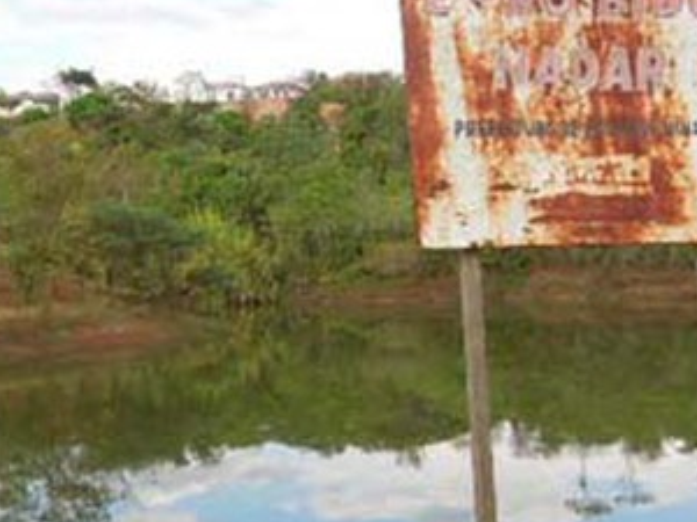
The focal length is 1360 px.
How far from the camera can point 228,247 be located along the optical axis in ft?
171

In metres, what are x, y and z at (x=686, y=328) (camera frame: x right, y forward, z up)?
(10.06, 40.97, -2.01)

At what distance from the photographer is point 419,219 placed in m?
6.62

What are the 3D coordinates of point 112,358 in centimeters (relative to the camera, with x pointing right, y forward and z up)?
(-675, 3876, -279)

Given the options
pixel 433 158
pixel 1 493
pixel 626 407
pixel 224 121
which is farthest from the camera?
pixel 224 121

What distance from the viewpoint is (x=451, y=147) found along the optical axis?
265 inches

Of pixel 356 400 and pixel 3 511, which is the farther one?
pixel 356 400

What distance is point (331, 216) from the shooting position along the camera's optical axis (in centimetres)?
5603

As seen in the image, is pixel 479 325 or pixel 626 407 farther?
pixel 626 407

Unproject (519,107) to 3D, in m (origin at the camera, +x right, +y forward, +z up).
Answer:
(0.85, 6.86, 0.77)

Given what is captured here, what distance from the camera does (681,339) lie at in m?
37.7

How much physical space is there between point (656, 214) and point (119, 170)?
45.5m

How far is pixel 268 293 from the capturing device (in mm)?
54933

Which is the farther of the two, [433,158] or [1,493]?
[1,493]

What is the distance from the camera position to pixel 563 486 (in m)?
17.1

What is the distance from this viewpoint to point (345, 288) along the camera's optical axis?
56616mm

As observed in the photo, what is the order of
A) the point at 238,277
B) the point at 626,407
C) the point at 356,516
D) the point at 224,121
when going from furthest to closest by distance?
the point at 224,121, the point at 238,277, the point at 626,407, the point at 356,516

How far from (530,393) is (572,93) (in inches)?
816

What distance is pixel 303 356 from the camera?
38.6 m

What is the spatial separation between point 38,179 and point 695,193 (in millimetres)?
39572

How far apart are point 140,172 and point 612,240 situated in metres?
47.8

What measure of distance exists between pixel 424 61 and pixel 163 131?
63.9 m

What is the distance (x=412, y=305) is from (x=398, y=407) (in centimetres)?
2753
